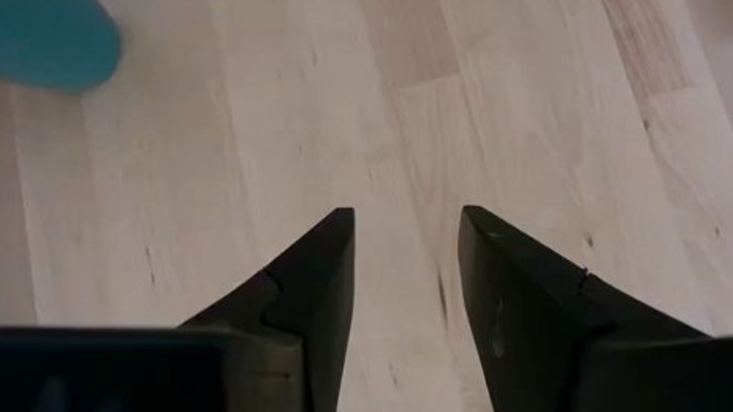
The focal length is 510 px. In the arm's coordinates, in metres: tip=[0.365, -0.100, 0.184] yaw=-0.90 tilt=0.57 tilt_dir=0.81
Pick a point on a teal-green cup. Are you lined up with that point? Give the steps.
Teal-green cup: pixel (16, 27)
Going straight down, the gripper lands at: (412, 244)
Gap right in the image ~ -0.174 m
Gap up in the image ~ 0.093 m
Image right, in the arm's axes = (cos(yaw), sin(yaw)) = (cos(-0.90), sin(-0.90)) = (0.622, -0.783)
Image up, in the arm's axes = (-sin(yaw), cos(yaw)) = (0.783, 0.622)
Move = gap right * image right + gap up * image up = -0.174 * (0.622, -0.783) + 0.093 * (0.783, 0.622) = (-0.035, 0.194) m
Target = tip + move = (0.365, -0.100) + (-0.035, 0.194) = (0.330, 0.094) m
Length of the move = sqrt((-0.035)**2 + 0.194**2) = 0.197 m
Lined up (within 0.02 m)? 0.197 >= 0.02, so no
